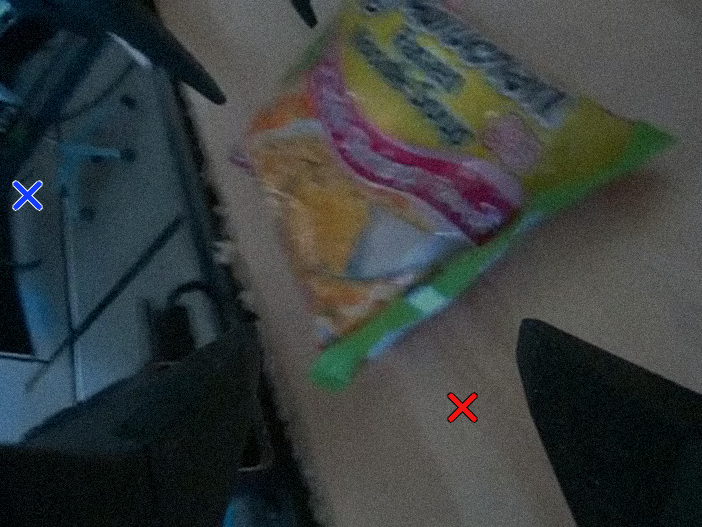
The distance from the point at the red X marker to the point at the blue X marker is 333 cm.
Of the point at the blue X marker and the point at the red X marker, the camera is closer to the point at the red X marker.
